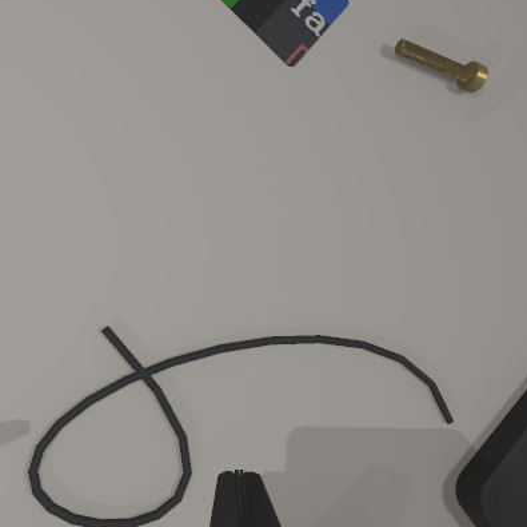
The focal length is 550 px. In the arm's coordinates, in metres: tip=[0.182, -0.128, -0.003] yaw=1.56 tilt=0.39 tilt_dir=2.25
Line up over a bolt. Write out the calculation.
Bolt: pixel (463, 75)
Going straight down, the gripper lands at: (159, 413)
Error right in the picture ~ 0.155 m
Error up in the picture ~ 0.165 m
Picture right, in the arm's axes = (cos(yaw), sin(yaw)) = (cos(1.56), sin(1.56)) = (0.011, 1.000)
Picture up, in the arm's axes = (-sin(yaw), cos(yaw)) = (-1.000, 0.011)
Move = error right * picture right + error up * picture up = 0.155 * (0.011, 1.000) + 0.165 * (-1.000, 0.011) = (-0.163, 0.157) m
Goal = tip + move = (0.182, -0.128) + (-0.163, 0.157) = (0.019, 0.029) m
Distance to move = sqrt((-0.163)**2 + 0.157**2) = 0.226 m
Lined up already (within 0.02 m)? 0.226 >= 0.02, so no
